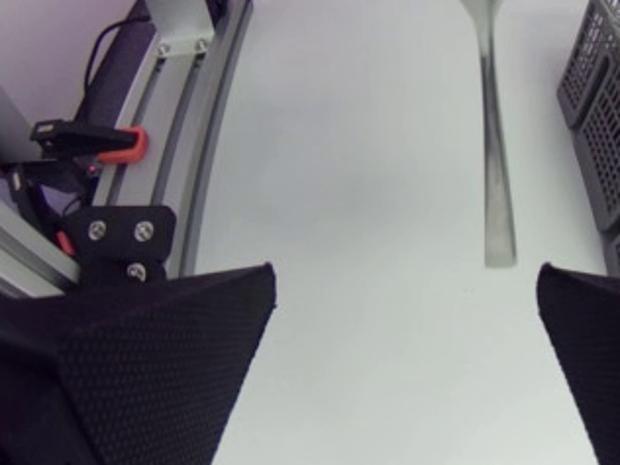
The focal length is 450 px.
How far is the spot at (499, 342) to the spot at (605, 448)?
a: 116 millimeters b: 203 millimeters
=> b
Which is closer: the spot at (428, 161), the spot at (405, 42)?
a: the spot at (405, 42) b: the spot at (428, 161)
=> b
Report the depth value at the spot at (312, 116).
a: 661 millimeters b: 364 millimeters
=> b
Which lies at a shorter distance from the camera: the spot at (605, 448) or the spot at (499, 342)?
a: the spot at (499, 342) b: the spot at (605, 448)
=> b
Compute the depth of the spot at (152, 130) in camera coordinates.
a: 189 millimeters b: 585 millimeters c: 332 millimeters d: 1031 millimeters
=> c
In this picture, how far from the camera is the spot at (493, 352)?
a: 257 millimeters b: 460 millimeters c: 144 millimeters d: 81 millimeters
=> a
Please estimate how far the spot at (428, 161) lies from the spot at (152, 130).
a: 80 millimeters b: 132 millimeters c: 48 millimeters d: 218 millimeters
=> d
